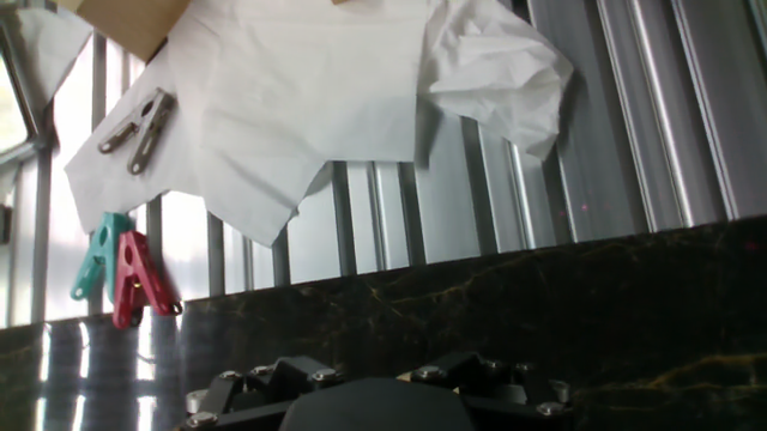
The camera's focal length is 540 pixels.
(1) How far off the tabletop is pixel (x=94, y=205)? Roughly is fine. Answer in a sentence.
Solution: Relative to the tabletop, the height of pixel (x=94, y=205) is 0 centimeters.
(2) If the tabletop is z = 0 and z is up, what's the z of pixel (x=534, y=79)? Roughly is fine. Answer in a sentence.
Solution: Relative to the tabletop, the height of pixel (x=534, y=79) is 2 centimeters.
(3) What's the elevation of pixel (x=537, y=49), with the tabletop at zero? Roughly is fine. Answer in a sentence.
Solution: Relative to the tabletop, the height of pixel (x=537, y=49) is 2 centimeters.
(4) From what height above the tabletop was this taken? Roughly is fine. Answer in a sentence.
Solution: The lens's height over the tabletop is 30 centimeters.
